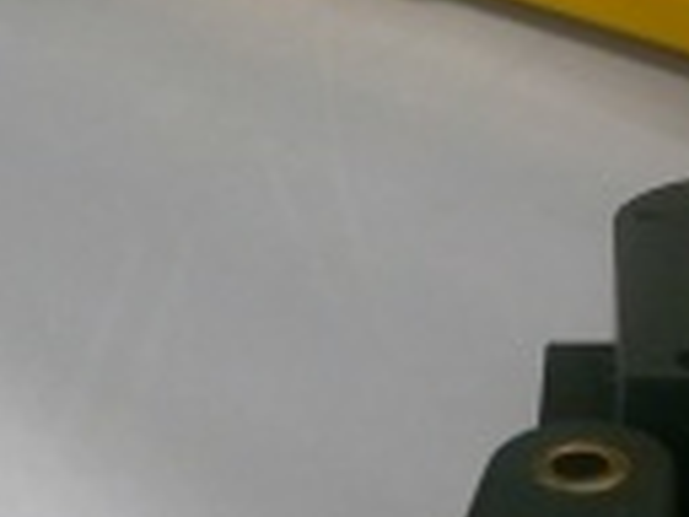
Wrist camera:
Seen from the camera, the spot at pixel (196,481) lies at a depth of 7.7 in.
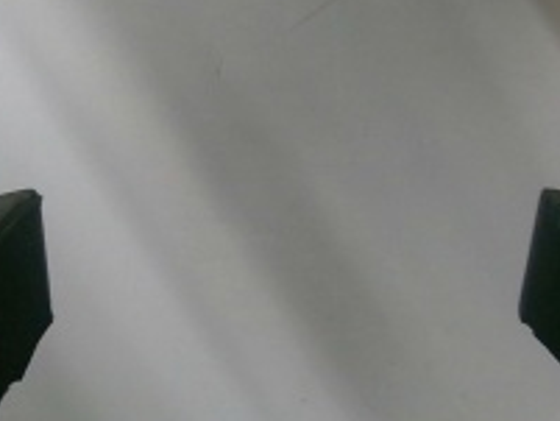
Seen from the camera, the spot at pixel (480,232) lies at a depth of 8.5 in.
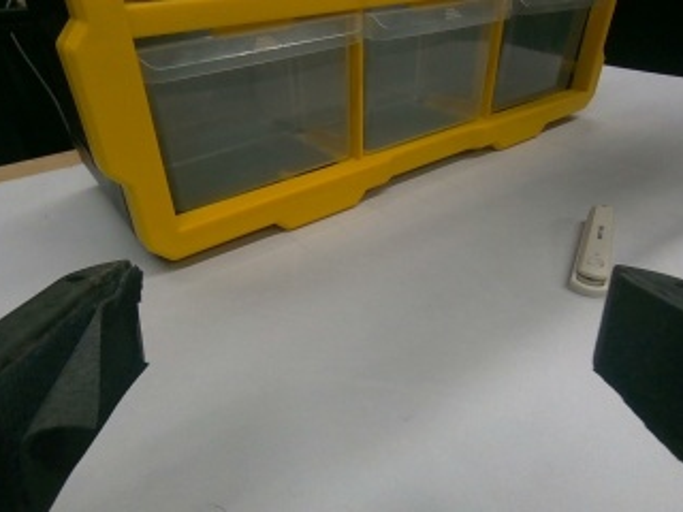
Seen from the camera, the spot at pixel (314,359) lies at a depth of 7.3 in.
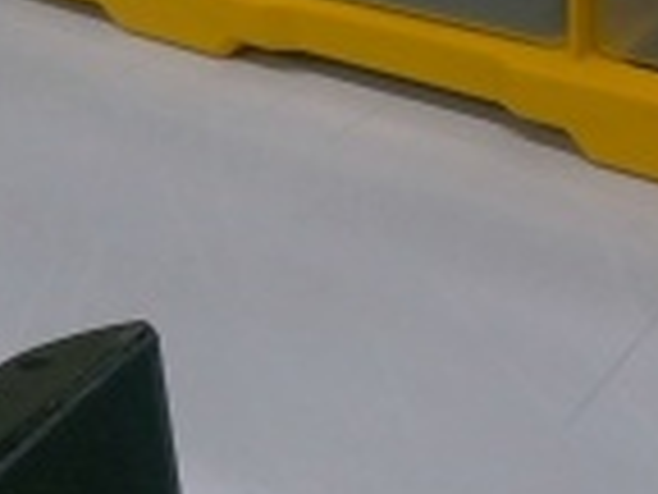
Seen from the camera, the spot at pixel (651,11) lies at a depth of 9.7 in.
